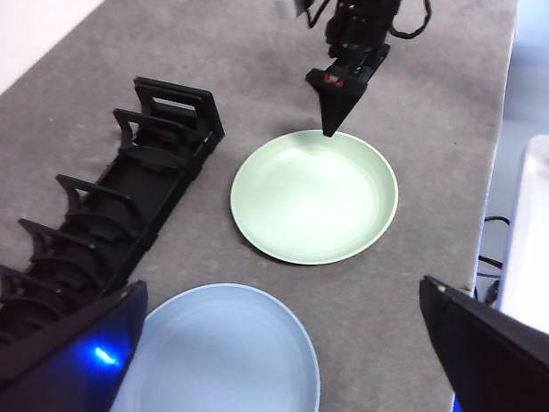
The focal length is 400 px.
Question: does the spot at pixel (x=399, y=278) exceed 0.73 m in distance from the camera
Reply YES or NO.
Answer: NO.

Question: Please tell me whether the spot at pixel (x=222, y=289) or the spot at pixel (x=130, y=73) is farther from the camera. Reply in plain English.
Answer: I think the spot at pixel (x=130, y=73).

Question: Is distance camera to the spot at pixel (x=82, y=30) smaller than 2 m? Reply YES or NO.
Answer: YES.

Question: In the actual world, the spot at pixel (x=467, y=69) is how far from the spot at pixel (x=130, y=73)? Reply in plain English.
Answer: Around 0.544 m, point to point.

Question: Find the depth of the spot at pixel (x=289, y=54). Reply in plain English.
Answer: I'd estimate 0.682 m.

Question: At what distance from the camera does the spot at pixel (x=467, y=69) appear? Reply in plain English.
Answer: It's roughly 0.609 m from the lens.

